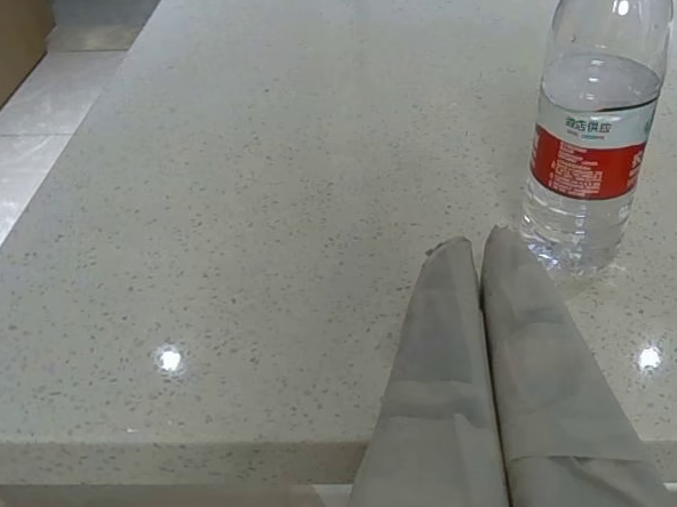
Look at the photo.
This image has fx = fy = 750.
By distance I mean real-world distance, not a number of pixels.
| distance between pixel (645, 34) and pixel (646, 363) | 173 millimetres |
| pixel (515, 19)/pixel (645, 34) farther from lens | pixel (515, 19) |
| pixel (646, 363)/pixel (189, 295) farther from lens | pixel (189, 295) |
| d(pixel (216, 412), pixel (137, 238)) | 165 millimetres |
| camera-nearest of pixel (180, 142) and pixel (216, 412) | pixel (216, 412) |
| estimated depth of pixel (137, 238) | 507 millimetres |
